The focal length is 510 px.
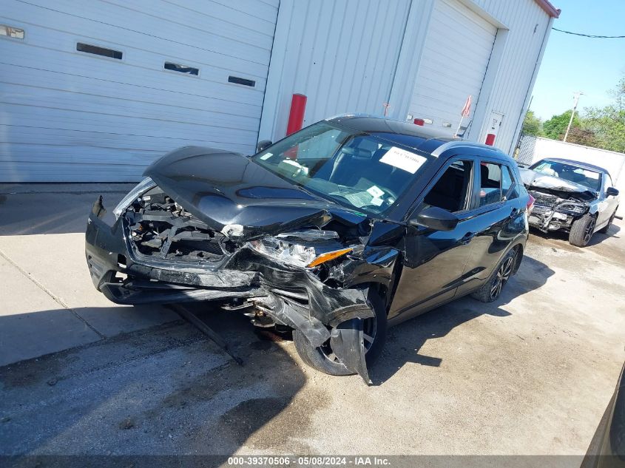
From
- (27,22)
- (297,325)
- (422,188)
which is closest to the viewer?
(297,325)

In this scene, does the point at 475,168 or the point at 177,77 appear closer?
the point at 475,168

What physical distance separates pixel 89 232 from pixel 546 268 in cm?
726

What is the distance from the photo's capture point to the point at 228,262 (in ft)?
10.6

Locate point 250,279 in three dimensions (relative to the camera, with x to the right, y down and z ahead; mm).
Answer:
(-394, 286, 3215)

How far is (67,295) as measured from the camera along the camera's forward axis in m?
3.96

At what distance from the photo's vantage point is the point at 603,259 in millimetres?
10164

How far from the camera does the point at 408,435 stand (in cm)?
320

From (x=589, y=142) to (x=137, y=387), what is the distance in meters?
46.0

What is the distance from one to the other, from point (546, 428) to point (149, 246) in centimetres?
314

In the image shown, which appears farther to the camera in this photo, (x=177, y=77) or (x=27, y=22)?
(x=177, y=77)

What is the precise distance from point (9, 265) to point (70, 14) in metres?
3.50

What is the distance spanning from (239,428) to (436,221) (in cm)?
192

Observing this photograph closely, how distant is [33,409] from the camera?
270cm

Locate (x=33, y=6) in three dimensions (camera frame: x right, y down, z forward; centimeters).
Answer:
(-319, -261, 579)

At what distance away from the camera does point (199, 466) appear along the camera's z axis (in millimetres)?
2525

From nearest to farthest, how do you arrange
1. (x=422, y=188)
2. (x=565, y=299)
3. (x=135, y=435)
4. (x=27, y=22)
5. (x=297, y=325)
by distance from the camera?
(x=135, y=435)
(x=297, y=325)
(x=422, y=188)
(x=27, y=22)
(x=565, y=299)

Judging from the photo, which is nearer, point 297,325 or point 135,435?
point 135,435

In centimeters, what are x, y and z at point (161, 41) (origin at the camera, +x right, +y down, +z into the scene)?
(-213, -272, 714)

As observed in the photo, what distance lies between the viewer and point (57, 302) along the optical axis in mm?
3814

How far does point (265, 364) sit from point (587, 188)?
9405 millimetres

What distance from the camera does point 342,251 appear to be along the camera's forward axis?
3.23 metres

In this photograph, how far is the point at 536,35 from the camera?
17.8 m
